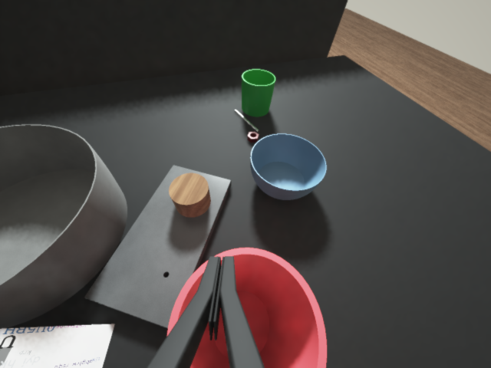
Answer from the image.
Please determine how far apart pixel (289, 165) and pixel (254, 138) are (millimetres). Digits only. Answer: 87
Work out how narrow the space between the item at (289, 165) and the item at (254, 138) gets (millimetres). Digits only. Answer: 53
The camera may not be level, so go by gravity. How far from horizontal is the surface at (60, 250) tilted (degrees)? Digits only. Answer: 89
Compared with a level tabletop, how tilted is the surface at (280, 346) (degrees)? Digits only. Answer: 81
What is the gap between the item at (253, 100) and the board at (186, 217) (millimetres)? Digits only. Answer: 187
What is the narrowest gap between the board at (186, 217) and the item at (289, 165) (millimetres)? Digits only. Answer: 34
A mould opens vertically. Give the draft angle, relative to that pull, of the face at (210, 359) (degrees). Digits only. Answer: 9
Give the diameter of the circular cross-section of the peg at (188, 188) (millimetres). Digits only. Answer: 48
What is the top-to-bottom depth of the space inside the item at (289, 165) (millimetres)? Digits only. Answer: 47
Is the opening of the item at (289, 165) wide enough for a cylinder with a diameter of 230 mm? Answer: No
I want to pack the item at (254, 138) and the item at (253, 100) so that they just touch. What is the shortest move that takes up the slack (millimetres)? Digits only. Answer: 61
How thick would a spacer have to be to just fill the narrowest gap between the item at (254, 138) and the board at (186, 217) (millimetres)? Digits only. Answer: 106
